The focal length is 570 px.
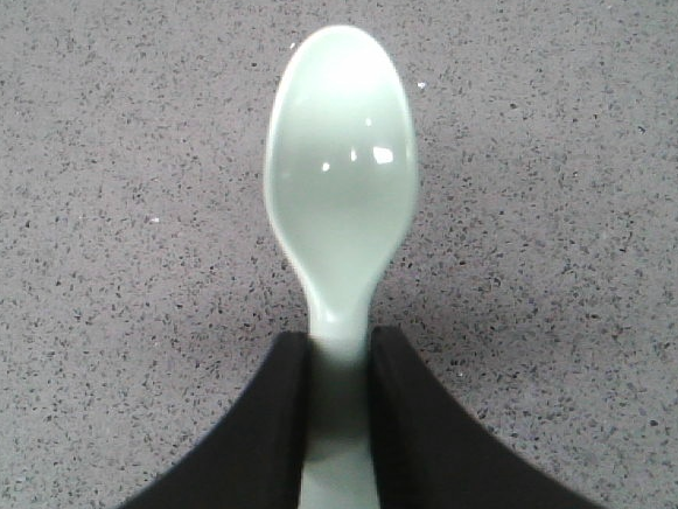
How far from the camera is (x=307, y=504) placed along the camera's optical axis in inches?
4.79

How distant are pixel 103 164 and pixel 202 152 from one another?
0.177 ft

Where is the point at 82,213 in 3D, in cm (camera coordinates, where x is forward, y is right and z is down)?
(30.5, -13.5, -2.2)

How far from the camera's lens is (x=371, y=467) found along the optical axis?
11.9 centimetres

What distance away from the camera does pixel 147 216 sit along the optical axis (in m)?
0.302

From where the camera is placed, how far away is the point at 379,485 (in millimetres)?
107

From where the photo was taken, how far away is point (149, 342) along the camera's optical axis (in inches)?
11.35

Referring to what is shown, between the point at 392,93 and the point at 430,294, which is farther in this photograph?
the point at 430,294

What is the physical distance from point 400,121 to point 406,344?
55mm

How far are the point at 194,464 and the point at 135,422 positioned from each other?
0.228 m

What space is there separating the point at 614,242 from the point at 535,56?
0.347 ft

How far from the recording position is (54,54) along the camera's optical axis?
0.326 meters

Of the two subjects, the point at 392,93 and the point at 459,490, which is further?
the point at 392,93

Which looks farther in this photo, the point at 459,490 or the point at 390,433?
the point at 390,433

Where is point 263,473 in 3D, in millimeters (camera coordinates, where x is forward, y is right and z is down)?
(72, -9, 26)

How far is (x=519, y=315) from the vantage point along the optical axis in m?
0.278

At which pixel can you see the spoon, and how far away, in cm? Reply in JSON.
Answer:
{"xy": [340, 183], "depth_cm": 13.2}

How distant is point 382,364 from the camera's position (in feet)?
0.332
